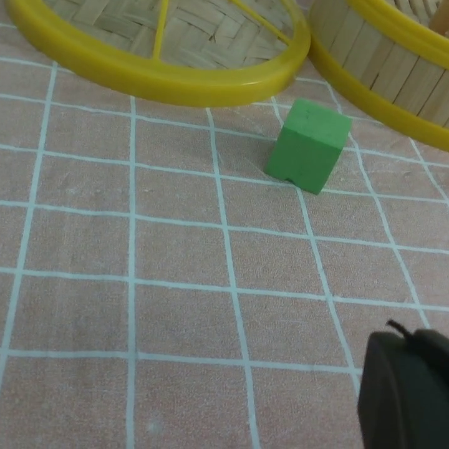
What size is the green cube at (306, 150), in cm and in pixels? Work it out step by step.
Real size ≈ 4.6 cm
Edges: (293, 183), (325, 108)
Apparent size = sqrt((325 - 293)^2 + (183 - 108)^2) = 82 px
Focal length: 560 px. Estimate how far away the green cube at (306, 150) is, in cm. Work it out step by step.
Distance from the camera = focal length * real size / apparent size = 560 * 4.6 / 82 = 31.4 cm
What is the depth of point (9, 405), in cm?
20.5
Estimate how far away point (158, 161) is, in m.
0.315
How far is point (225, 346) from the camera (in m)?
0.242
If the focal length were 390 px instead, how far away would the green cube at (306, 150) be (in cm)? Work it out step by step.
Distance from the camera = focal length * real size / apparent size = 390 * 4.6 / 82 = 21.9 cm
